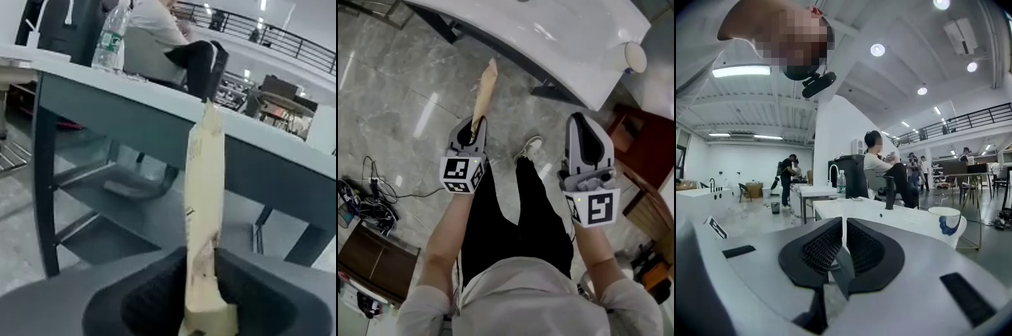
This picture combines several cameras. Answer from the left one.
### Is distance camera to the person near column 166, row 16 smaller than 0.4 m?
no

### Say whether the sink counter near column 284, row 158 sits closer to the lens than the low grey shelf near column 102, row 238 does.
yes

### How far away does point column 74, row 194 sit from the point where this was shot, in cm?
approx. 54.0 cm

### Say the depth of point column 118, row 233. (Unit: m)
approx. 0.785 m

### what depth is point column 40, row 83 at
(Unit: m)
approx. 0.371 m

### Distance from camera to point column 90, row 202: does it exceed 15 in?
yes

